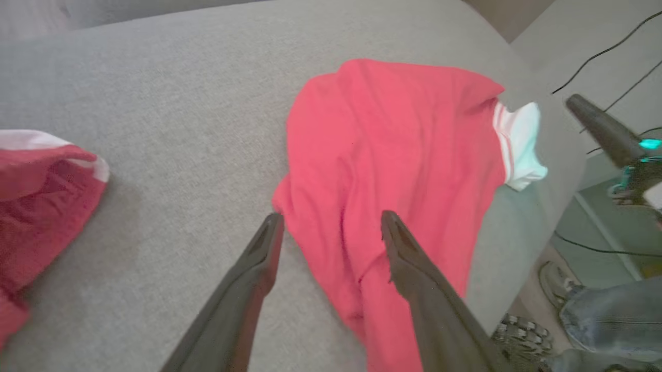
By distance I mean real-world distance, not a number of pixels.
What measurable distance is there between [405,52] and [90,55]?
1.190ft

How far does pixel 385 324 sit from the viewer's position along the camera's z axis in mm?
166

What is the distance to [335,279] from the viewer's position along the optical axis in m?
0.185

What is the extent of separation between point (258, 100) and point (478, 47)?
44.8cm

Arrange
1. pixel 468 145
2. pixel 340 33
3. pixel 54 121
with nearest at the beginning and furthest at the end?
pixel 54 121 < pixel 468 145 < pixel 340 33

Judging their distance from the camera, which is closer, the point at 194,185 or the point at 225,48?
the point at 194,185

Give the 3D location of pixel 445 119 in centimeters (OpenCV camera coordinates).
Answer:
(12.4, -8.4, 27.1)

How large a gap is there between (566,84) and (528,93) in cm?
51.5

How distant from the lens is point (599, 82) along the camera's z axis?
0.691 metres

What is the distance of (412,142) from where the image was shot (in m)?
0.227

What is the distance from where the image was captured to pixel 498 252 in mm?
291

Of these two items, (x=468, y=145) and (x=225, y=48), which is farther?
(x=468, y=145)

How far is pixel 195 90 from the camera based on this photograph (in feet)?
0.747

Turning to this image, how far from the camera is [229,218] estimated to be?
193 mm

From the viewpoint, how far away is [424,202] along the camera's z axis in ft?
0.787

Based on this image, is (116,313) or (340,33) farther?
(340,33)

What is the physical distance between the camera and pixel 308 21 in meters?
0.324

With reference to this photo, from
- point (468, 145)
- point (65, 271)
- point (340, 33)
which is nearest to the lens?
point (65, 271)

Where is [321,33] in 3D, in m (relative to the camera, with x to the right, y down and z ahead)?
(-0.012, -0.207, 0.317)

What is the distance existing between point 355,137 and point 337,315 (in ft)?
0.471

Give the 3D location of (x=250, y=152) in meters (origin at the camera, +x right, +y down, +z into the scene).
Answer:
(-0.070, -0.039, 0.219)

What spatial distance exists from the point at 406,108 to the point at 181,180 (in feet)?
0.673

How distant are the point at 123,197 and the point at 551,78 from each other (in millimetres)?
1142
